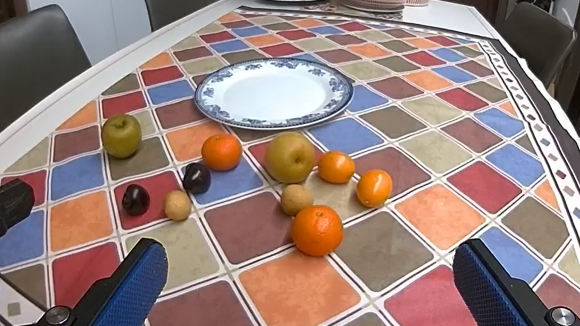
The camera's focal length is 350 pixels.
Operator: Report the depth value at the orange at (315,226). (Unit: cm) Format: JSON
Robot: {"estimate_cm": 25}
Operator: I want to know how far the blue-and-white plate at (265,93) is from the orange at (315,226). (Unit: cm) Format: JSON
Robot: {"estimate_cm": 28}
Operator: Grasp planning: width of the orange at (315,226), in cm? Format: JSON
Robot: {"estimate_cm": 4}
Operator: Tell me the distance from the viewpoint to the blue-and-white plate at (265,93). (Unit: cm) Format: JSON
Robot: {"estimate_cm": 49}
